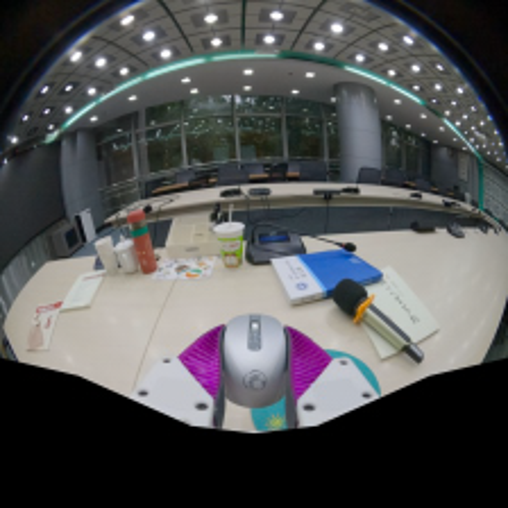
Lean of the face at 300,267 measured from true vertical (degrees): 89°
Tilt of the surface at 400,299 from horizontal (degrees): 5°
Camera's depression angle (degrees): 27°
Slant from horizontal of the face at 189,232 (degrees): 26°
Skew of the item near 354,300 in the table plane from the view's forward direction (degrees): 34°
